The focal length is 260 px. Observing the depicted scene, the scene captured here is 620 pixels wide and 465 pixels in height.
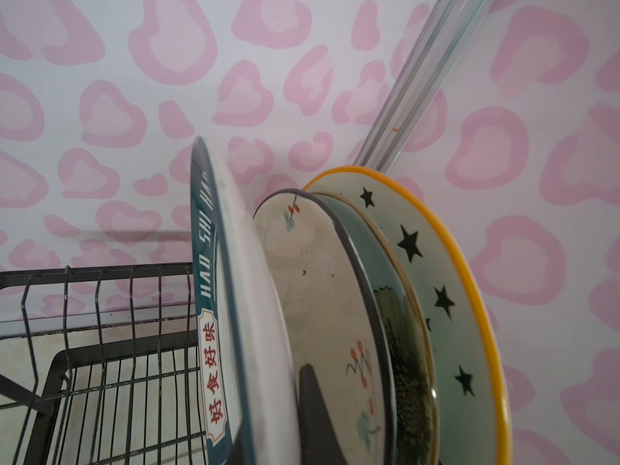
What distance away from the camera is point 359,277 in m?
0.112

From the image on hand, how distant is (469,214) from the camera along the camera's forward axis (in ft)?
0.905

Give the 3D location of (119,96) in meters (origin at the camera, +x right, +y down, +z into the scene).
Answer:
(-0.177, -0.118, 0.223)

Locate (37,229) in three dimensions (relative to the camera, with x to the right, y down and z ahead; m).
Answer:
(-0.328, -0.003, 0.279)

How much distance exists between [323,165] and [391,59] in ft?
0.434

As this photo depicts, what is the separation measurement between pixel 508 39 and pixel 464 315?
0.252 meters

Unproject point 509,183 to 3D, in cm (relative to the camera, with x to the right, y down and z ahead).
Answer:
(17.2, -4.0, 24.7)

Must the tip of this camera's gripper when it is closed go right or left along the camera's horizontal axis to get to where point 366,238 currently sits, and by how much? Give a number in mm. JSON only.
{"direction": "right", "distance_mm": 38}

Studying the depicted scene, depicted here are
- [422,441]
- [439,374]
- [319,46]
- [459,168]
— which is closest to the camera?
[422,441]

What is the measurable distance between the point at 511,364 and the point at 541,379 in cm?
2.0

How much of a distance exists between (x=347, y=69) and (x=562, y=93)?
17.4 centimetres

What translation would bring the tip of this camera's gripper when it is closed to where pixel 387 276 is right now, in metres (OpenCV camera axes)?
(0.046, -0.032, 0.030)

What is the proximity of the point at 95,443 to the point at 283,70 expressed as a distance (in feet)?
1.535

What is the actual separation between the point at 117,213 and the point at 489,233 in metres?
0.409

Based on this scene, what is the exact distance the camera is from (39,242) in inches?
11.46

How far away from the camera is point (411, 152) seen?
1.084ft

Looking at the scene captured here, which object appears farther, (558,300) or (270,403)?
(558,300)

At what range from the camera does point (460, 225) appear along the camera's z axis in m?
0.284

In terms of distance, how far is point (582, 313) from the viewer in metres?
0.210

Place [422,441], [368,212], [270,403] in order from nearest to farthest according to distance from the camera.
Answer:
[270,403] < [422,441] < [368,212]

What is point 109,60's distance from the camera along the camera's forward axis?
204 mm

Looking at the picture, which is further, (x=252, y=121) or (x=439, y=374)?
(x=252, y=121)

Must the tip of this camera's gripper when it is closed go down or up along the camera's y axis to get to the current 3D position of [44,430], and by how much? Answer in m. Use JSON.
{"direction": "down", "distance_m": 0.155}

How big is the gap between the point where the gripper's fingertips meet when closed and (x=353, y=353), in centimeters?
4.7

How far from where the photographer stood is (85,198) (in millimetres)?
274

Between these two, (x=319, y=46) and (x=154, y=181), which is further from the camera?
(x=154, y=181)

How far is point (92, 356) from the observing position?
0.320 m
